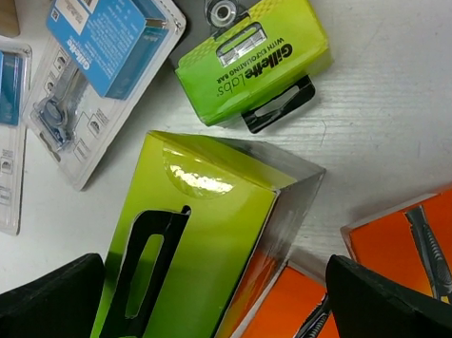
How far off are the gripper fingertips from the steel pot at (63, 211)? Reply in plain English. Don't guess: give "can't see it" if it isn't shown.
can't see it
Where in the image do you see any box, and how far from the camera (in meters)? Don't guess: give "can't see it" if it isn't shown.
(188, 287), 0.138 m
